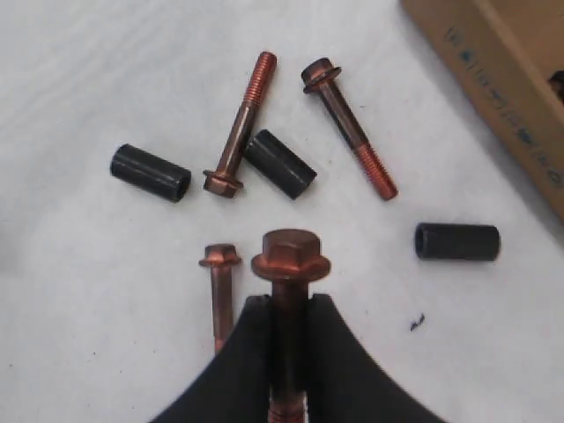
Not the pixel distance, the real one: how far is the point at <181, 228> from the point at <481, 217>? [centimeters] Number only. 13.9
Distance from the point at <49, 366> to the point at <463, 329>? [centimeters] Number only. 19.8
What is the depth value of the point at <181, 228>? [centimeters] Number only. 20.2
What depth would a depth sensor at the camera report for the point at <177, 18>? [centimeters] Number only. 19.3
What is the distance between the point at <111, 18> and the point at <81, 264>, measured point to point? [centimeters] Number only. 11.4
